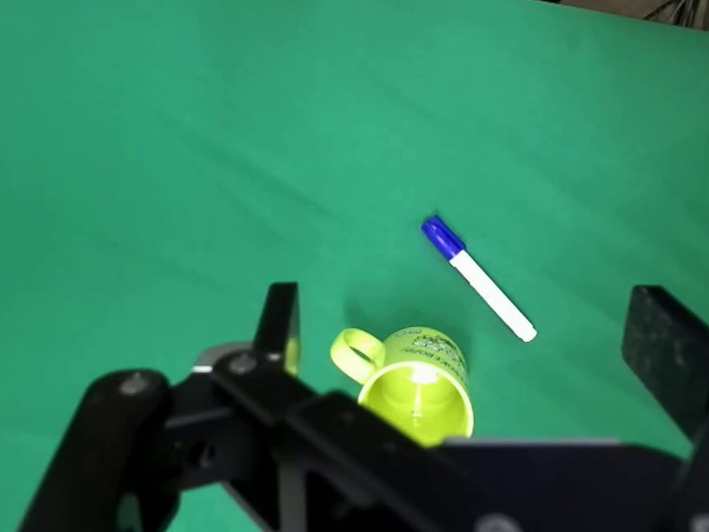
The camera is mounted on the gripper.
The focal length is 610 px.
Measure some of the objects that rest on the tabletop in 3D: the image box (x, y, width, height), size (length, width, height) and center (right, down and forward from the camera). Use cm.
blue and white marker: [421, 215, 116, 127], [13.1, 1.8, 1.9], [10.5, 1.0, 51.2] cm

